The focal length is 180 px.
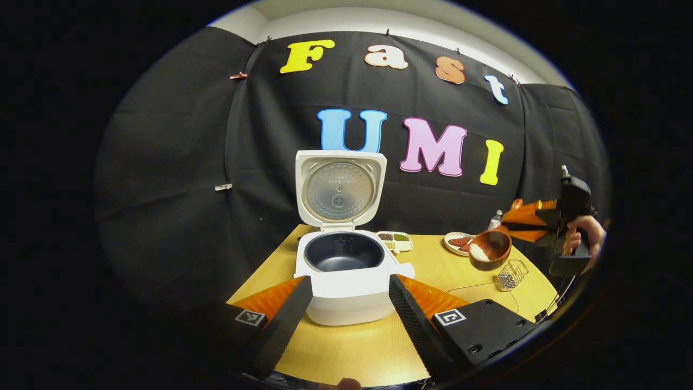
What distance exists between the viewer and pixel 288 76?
26.53 inches

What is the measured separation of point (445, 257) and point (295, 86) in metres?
1.144

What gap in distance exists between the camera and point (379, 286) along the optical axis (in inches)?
10.21

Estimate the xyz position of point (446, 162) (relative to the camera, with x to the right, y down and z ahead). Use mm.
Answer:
(507, -192, 760)

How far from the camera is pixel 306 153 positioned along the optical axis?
1.329 feet

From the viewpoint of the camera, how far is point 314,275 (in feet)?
0.899

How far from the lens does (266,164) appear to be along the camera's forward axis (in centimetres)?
81.6

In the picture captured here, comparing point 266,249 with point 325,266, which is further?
point 266,249

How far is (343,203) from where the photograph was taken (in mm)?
498

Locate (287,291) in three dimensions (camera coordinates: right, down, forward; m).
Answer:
(-0.046, 0.085, 0.109)

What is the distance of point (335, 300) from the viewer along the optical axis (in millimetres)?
236

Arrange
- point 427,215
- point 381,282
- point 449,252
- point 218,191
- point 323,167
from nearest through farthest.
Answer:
1. point 381,282
2. point 323,167
3. point 449,252
4. point 218,191
5. point 427,215

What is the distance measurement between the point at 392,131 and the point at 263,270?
2.763 feet

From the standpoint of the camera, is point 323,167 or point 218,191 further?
point 218,191

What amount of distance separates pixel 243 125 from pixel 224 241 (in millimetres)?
708

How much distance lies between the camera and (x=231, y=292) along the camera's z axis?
0.695m

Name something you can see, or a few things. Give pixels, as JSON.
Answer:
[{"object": "bench", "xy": [357, 347]}, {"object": "wire chopstick holder", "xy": [511, 272]}]

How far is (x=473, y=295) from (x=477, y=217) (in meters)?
0.650
